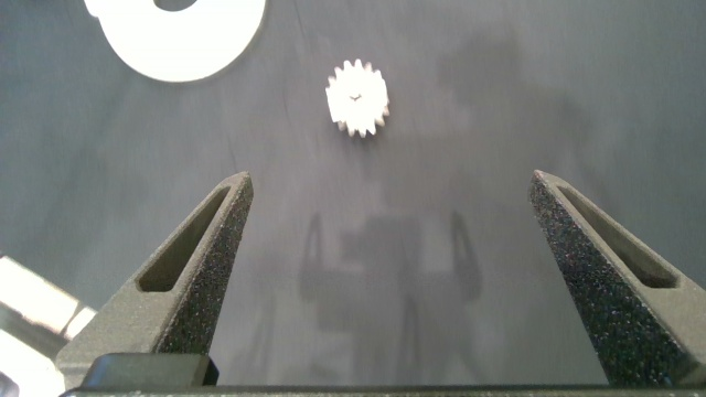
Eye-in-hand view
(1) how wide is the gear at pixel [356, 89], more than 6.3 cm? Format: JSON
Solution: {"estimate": false}
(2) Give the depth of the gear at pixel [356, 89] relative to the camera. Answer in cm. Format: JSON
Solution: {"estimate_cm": 26.3}
